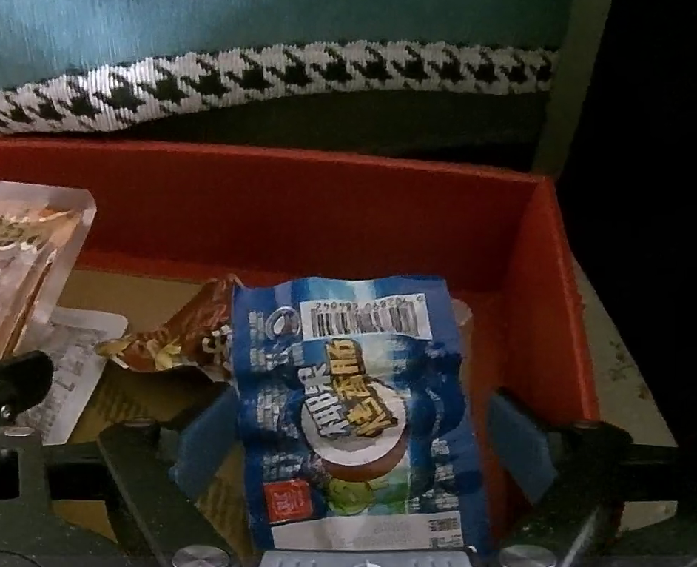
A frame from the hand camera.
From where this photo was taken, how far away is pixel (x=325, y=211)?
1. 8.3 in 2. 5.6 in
1.

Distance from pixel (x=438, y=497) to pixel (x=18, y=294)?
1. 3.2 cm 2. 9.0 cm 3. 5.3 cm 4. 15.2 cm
4.

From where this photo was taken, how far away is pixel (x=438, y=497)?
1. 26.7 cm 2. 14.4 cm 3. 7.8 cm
2.

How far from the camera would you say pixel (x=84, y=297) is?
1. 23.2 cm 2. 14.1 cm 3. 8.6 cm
1.

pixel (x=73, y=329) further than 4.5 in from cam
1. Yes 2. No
1.

